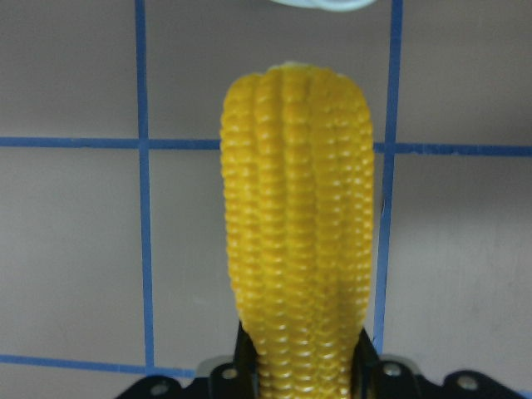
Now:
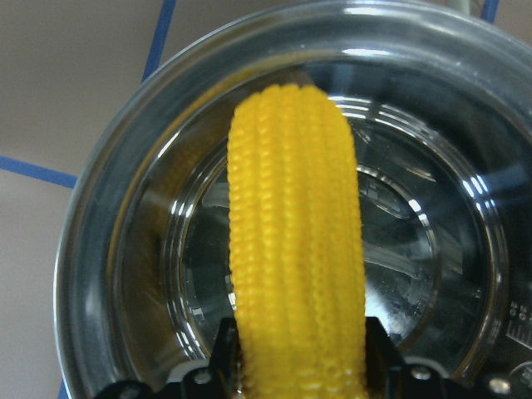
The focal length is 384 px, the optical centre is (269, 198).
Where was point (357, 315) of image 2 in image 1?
moved
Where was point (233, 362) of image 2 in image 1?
on the gripper
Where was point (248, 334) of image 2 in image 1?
moved
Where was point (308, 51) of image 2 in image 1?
out of view
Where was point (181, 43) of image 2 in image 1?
out of view
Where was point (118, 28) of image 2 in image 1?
out of view
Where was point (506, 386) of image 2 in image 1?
on the gripper
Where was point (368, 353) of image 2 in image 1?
on the gripper
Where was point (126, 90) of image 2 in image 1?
out of view
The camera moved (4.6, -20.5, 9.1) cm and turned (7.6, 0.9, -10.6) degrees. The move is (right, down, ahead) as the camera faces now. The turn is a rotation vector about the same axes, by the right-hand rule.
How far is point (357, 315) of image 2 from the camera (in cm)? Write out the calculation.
In image 1: it moved, so can't triangulate
Estimated depth ≈ 13.9 cm
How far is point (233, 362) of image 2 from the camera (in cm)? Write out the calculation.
In image 1: it moves with the camera, so can't triangulate
Estimated depth ≈ 13.1 cm
